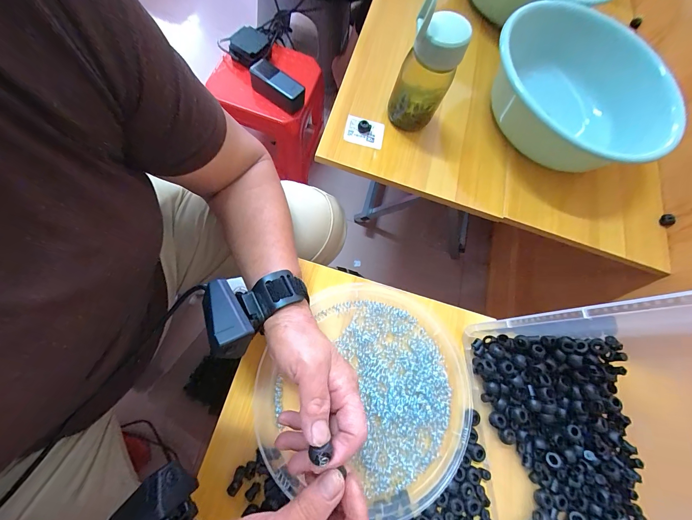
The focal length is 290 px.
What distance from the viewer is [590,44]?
462 mm

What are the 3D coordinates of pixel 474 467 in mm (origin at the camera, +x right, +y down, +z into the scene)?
(141, 228, 323)

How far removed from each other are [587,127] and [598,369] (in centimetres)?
43.2

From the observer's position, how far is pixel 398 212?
84.0 centimetres

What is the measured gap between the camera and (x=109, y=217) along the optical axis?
0.221m

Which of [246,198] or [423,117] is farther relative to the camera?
[423,117]

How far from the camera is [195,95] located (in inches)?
10.15

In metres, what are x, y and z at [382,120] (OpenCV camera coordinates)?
(0.057, -0.216, 0.456)

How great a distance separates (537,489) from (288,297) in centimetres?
35.1

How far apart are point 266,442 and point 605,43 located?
0.715 m

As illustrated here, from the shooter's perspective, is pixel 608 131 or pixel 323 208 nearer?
pixel 323 208

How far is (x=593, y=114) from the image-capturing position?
0.500m

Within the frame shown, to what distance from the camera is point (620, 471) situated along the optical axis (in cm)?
32.0

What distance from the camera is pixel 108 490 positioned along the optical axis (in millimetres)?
336

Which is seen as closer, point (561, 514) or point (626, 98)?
point (561, 514)

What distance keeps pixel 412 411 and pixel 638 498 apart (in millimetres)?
255

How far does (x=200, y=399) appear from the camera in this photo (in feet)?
2.332

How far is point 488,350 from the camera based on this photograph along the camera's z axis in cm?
34.8

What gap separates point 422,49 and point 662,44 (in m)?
0.639

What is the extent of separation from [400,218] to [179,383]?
725 mm

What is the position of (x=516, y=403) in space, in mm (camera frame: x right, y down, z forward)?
(195, 164, 337)

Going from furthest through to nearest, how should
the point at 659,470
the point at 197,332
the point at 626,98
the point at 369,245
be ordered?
the point at 369,245, the point at 197,332, the point at 626,98, the point at 659,470

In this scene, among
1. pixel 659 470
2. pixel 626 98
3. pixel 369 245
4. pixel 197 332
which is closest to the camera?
pixel 659 470
